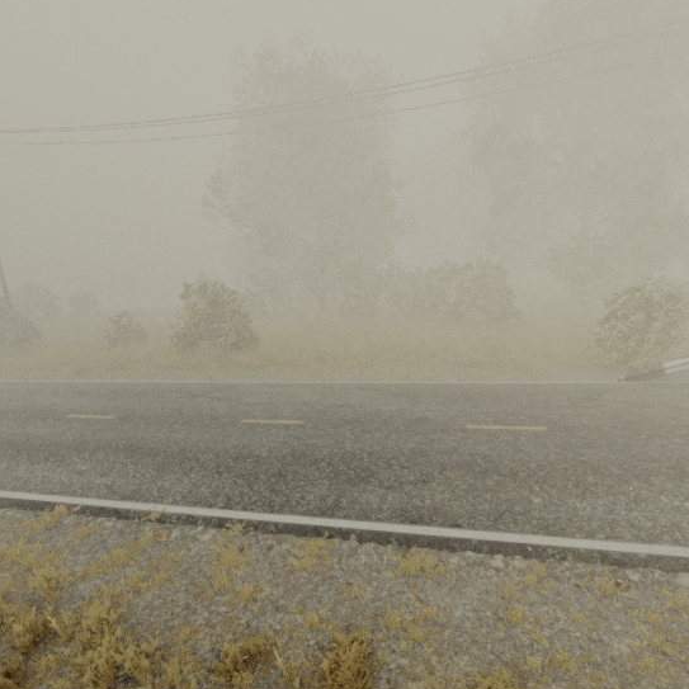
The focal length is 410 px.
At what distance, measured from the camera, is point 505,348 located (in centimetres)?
1586

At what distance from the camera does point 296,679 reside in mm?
4213

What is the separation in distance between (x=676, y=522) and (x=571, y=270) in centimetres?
1880

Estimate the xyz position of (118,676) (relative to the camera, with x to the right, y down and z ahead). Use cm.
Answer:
(-262, 387, 458)

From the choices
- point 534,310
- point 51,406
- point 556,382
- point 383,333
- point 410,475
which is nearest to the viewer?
point 410,475

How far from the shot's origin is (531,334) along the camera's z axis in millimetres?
17666

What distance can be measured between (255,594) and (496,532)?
3.71 m

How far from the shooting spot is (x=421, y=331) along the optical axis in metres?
20.4

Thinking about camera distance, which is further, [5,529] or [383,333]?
[383,333]

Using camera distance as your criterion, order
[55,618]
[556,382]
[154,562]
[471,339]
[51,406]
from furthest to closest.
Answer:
[471,339] > [51,406] > [556,382] > [154,562] > [55,618]

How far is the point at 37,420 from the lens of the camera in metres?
12.1

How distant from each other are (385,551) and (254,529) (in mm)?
2277

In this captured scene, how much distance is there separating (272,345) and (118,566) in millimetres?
13943

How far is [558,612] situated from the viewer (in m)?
4.98

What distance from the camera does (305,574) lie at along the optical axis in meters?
5.88

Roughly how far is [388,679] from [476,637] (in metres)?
1.17

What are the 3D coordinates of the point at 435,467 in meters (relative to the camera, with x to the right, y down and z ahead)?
(1.81, 2.46, 7.99)

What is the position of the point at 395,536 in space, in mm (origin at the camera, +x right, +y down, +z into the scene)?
(806, 3064, 6367)

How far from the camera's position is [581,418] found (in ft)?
31.5

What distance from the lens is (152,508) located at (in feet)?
24.7

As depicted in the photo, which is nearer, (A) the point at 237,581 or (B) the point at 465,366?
(A) the point at 237,581

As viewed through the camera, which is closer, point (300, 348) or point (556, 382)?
point (556, 382)
